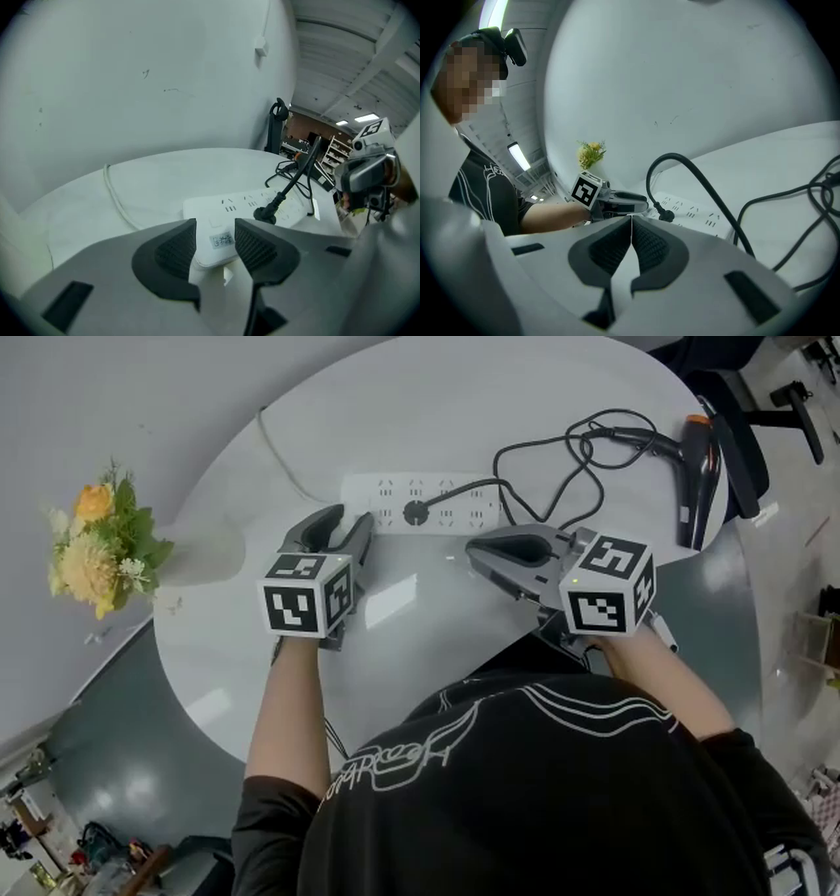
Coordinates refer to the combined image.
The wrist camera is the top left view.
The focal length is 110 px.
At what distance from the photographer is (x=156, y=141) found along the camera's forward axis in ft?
0.989

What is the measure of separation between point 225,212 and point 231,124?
1.689 ft

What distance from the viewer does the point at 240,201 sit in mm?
165

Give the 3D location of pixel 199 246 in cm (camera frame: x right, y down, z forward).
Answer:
(-1.2, 8.0, 9.8)

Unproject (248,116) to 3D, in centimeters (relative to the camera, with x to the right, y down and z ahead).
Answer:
(25.0, -33.9, 64.9)

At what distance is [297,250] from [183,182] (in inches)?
8.36

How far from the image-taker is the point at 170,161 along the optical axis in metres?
0.287

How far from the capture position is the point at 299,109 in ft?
12.739

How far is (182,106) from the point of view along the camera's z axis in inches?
12.15

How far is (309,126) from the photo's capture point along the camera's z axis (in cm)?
394.0

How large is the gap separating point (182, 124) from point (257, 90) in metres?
0.591

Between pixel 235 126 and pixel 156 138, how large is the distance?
44.2cm

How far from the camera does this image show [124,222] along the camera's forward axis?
0.124m

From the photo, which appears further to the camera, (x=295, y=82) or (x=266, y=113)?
(x=295, y=82)

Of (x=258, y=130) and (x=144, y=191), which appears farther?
(x=258, y=130)

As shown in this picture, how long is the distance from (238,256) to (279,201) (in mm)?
79

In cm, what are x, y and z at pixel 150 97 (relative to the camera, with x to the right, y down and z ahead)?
(-15.3, -17.9, 23.0)

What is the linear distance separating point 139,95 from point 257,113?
0.772m

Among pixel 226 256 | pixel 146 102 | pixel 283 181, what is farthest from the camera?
pixel 283 181

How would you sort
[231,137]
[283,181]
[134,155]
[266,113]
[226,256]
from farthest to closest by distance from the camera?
[266,113]
[231,137]
[283,181]
[134,155]
[226,256]

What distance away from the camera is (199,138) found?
433 millimetres

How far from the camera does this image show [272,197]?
7.38 inches
